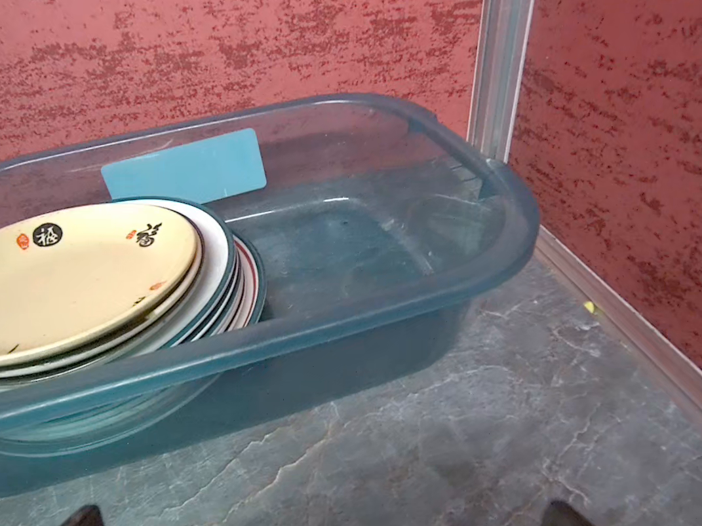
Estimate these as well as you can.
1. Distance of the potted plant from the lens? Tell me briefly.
No potted plant in view, so I can't say.
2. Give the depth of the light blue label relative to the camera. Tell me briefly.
The light blue label sits about 13.8 inches away.
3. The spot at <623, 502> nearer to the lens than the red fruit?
No red fruit in view, so I can't say.
